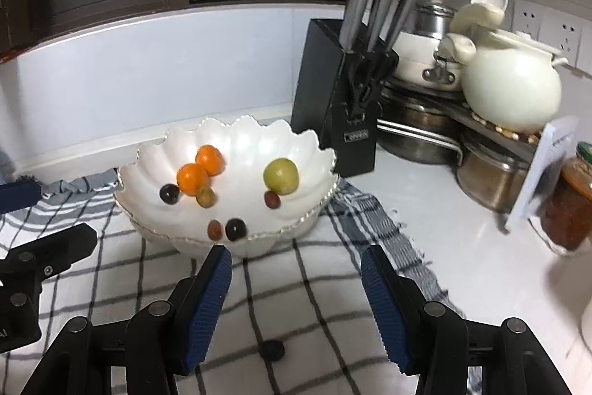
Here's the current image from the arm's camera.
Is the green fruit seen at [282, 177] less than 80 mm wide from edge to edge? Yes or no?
yes
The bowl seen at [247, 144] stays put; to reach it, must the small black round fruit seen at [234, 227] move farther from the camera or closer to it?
farther
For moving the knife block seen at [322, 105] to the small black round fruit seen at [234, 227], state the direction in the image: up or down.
down
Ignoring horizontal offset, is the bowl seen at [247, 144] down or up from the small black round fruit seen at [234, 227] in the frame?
up
